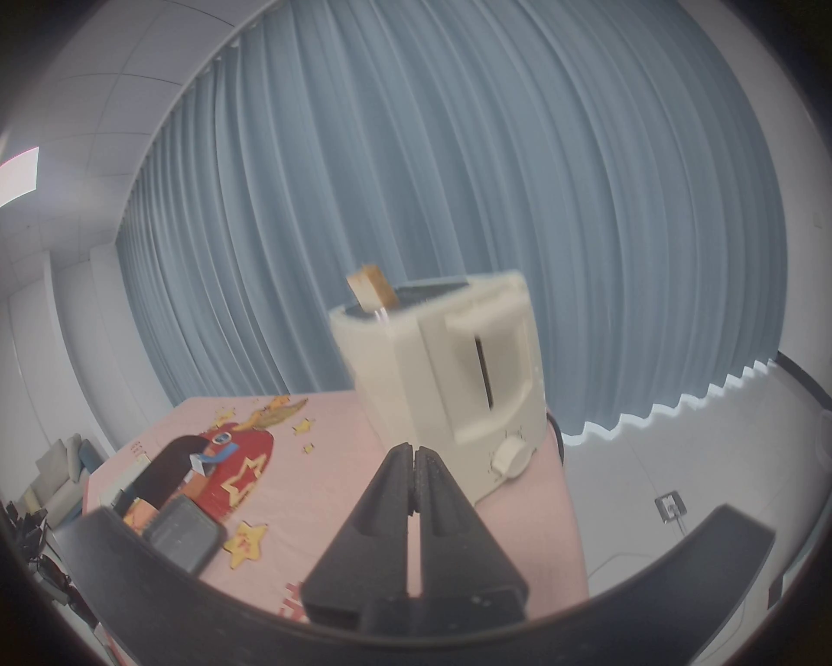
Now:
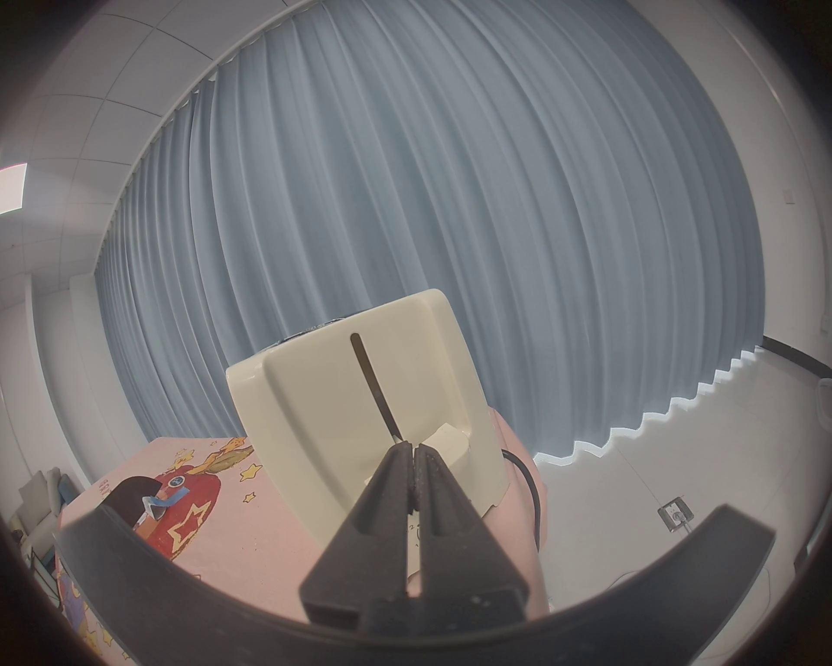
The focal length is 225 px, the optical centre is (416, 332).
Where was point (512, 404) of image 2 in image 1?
hidden
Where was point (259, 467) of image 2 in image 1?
[312, 421]
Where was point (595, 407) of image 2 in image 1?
[609, 391]
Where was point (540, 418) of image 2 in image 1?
[555, 396]
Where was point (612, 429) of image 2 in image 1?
[622, 416]
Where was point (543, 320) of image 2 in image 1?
[569, 301]
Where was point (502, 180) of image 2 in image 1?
[541, 160]
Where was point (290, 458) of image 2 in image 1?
[426, 395]
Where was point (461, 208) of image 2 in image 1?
[499, 185]
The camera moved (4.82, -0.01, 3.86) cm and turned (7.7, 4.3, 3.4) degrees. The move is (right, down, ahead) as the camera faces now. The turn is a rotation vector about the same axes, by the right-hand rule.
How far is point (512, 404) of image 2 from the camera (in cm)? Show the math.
Same point in image 1: hidden, so can't triangulate
Depth ≈ 83.2 cm
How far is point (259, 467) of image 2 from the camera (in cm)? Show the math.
Same point in image 1: (312, 421)
Lens distortion: too large to triangulate
Depth ≈ 26.2 cm
